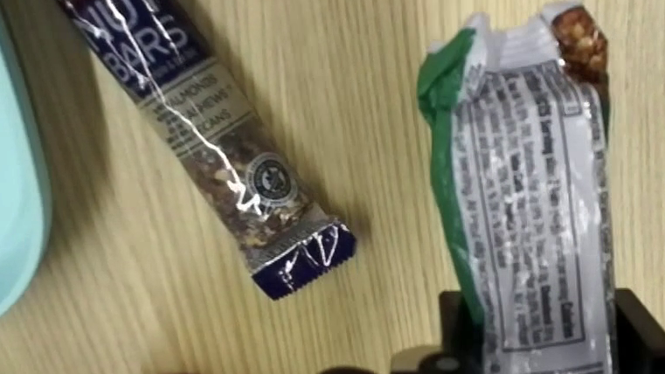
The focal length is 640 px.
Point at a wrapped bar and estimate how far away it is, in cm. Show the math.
Pixel: (535, 210)
Opposite edges: (448, 247), (611, 236)
Apparent span = sqrt((611 - 448)^2 + (247 - 236)^2) = 163 px
True span: about 3.5 cm
Distance from the camera = focal length * true span / apparent span = 640 * 3.5 / 163 = 13.7 cm
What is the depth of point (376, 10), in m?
0.23
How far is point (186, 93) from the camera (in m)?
0.22
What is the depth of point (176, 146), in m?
0.23
